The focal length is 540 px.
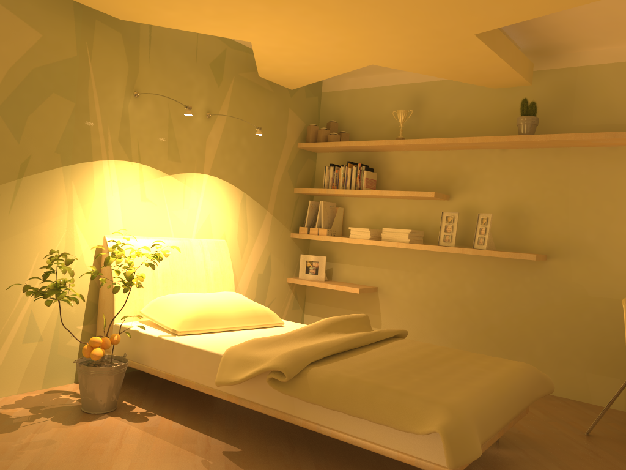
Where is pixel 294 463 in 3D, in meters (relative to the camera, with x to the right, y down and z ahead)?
(-0.08, 1.00, 2.38)

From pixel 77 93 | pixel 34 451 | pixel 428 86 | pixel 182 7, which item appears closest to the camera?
pixel 34 451

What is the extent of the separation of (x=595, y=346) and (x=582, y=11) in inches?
84.0

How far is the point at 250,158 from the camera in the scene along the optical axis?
433 centimetres

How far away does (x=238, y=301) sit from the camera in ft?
11.2

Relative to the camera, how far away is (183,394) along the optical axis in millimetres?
3191

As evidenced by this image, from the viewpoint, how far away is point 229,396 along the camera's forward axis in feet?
8.55

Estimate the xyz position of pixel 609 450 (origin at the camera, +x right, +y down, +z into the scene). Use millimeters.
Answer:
(1548, 1123, 2833)

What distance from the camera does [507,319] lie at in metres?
3.99

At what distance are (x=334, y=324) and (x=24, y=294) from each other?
1725mm

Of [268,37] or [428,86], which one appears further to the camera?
[428,86]

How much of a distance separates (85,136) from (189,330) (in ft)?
4.25

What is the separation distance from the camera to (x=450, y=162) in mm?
4296

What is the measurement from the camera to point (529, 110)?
3766mm

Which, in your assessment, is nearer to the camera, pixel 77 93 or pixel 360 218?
pixel 77 93

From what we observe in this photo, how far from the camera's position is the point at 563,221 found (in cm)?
380

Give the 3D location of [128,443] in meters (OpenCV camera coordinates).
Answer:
(-0.83, 0.94, 2.45)

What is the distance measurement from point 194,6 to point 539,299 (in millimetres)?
2971

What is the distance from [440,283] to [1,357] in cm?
304

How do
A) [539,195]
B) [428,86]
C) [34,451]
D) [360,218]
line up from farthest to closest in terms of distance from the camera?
[360,218] → [428,86] → [539,195] → [34,451]

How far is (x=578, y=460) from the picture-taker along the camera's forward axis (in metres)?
2.66

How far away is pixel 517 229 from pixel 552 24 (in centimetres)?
141

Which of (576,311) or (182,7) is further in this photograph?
(576,311)
